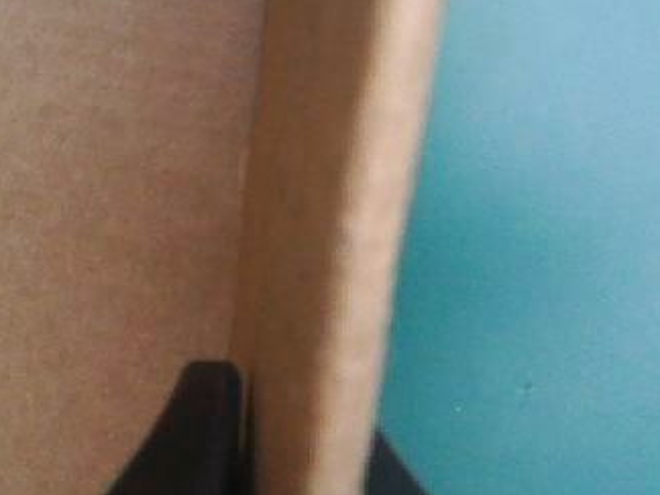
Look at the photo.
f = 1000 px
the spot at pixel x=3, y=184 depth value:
6.5in.
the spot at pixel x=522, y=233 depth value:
6.7in.
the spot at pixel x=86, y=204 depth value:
6.5in.
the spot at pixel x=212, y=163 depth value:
6.5in.
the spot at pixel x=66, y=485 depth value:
7.0in.
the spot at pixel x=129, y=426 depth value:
6.9in.
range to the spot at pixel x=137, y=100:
6.4in.
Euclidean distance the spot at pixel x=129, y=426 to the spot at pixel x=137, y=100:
2.2in.
